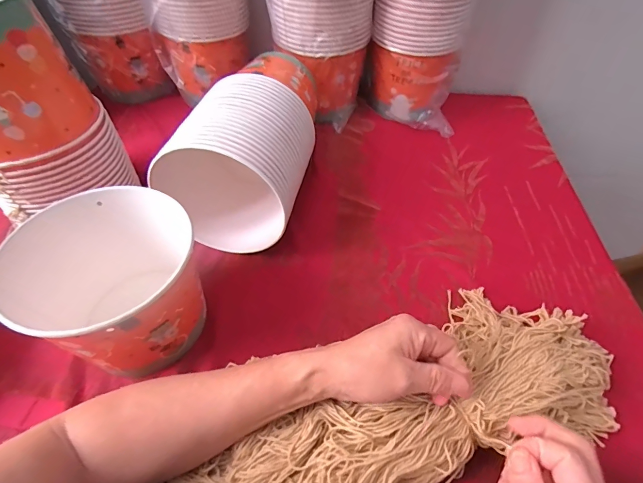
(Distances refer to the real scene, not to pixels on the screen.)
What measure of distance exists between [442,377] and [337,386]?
83 millimetres

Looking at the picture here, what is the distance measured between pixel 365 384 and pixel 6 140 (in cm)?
44.3

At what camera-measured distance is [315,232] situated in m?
0.51

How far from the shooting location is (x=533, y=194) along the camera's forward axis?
574mm

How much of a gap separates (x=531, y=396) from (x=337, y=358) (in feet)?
0.58

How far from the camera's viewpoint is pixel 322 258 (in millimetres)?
488

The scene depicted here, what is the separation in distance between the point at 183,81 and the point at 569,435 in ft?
2.43

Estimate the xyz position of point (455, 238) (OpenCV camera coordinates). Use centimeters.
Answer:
(19.2, -0.5, 51.3)

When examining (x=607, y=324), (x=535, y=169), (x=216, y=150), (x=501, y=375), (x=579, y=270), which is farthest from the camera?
(x=535, y=169)

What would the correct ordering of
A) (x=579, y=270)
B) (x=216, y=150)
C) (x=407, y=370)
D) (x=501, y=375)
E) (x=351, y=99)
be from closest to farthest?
(x=407, y=370) → (x=501, y=375) → (x=216, y=150) → (x=579, y=270) → (x=351, y=99)

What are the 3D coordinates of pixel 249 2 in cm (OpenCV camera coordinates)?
(-13.0, -43.0, 65.8)

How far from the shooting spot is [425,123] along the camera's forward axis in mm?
672

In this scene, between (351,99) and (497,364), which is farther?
(351,99)

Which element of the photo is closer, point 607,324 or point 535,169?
point 607,324

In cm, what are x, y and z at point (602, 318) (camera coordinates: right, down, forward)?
(34.5, 9.4, 43.4)

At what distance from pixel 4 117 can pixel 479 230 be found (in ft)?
1.93

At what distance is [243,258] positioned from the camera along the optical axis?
18.87 inches

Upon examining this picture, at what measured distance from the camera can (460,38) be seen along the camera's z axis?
0.61m

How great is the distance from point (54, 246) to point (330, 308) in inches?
12.03

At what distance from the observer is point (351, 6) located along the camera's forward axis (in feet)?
1.84

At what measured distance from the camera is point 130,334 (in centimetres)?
30.4

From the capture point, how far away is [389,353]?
27.4cm

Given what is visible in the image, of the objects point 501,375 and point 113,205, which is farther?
point 113,205
